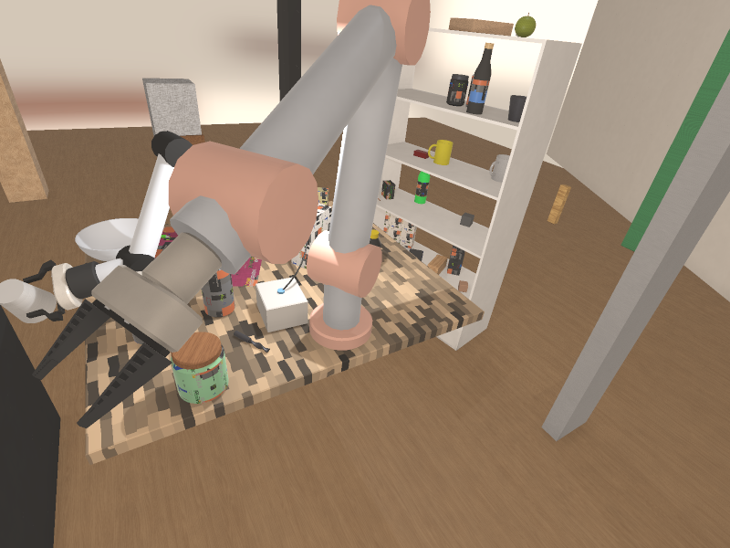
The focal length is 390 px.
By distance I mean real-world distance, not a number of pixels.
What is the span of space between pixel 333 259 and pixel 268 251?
356mm

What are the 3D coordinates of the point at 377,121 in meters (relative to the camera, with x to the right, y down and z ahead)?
(0.021, -0.257, 0.655)

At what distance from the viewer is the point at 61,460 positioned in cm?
128.6

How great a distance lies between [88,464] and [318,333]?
3.470ft

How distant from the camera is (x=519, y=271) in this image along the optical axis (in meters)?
2.583

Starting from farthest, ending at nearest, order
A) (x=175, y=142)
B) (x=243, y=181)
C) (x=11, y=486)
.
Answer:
1. (x=11, y=486)
2. (x=175, y=142)
3. (x=243, y=181)

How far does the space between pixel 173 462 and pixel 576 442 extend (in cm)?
148.0

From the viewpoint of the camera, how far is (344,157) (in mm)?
691

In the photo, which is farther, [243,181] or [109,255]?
[109,255]

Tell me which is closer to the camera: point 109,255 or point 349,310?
point 349,310

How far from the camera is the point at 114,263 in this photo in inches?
30.66

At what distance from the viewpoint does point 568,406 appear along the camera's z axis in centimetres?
142.5

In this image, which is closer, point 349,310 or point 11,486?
point 349,310

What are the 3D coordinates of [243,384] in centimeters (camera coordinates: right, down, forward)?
(-23.1, 20.9, 74.0)

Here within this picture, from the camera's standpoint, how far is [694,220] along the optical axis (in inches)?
40.83

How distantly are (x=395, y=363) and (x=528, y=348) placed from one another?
702mm

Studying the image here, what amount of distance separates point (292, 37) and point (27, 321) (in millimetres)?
1883

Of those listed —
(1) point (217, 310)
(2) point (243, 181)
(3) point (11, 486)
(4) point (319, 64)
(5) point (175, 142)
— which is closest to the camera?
(2) point (243, 181)

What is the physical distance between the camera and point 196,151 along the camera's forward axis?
0.406 m

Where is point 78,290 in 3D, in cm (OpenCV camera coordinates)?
(-55.4, 3.3, 75.5)

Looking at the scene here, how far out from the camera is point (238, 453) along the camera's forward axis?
4.462ft

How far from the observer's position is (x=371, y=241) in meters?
1.067

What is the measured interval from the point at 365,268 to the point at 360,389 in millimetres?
1029
